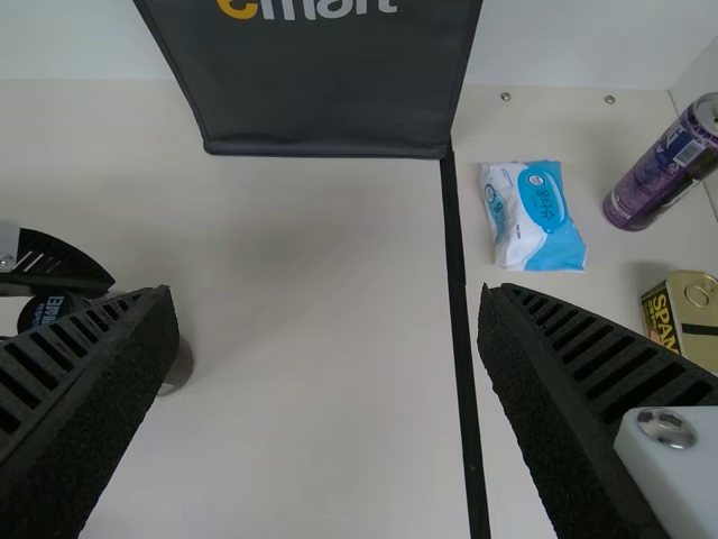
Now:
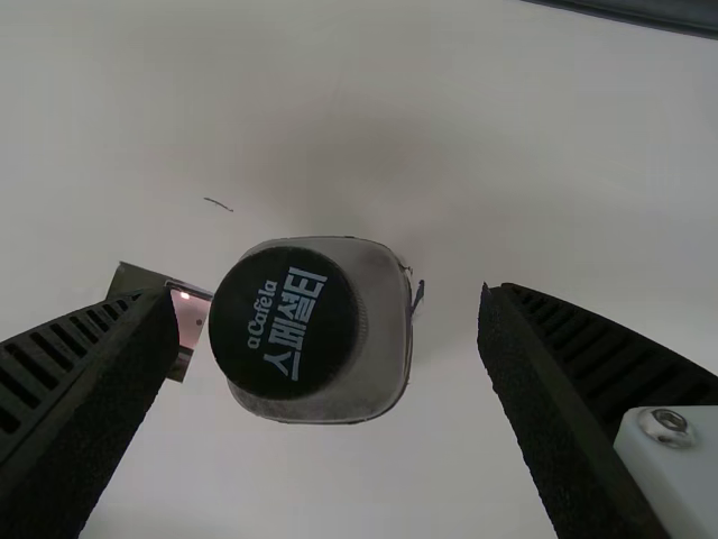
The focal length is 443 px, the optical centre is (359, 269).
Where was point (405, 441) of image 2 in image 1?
[200, 411]
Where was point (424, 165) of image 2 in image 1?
[194, 252]
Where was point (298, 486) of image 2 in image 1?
[134, 460]
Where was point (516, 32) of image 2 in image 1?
[239, 171]
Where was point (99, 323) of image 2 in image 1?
on the gripper
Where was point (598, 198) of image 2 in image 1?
[295, 248]
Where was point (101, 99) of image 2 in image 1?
out of view
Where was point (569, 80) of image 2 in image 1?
[271, 190]
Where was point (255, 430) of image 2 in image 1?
hidden
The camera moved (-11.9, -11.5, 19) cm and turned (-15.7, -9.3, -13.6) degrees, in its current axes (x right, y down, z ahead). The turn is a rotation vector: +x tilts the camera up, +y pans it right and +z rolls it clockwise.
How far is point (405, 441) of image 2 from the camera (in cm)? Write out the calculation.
In image 1: (200, 411)
Lens distortion: small
With the camera's turn undone = (200, 411) rotated by (15.7, 9.3, 13.6) degrees = (269, 253)
Disparity in y = 253 − 441 = -188 px
Pixels from centre = 253 − 269 = -16 px
Depth = (focal length × move down − pixels from centre × move ahead) ÷ disparity = (443 × (-11.5) − (-16) × 19) ÷ (-188) = (-5094.5 − (-304)) ÷ (-188) = -4790.5 ÷ (-188) = 25.5 cm
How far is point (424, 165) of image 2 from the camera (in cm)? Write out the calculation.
In image 1: (194, 252)
Lens distortion: small
With the camera's turn undone = (194, 252) rotated by (15.7, 9.3, 13.6) degrees = (288, 99)
Disparity in x = 288 − 424 = -136 px
Pixels from centre = 288 − 359 = -71 px
Depth = (focal length × move right − pixels from centre × move ahead) ÷ disparity = (443 × (-11.9) − (-71) × 19) ÷ (-136) = (-5271.7 − (-1349)) ÷ (-136) = -3922.7 ÷ (-136) = 28.8 cm
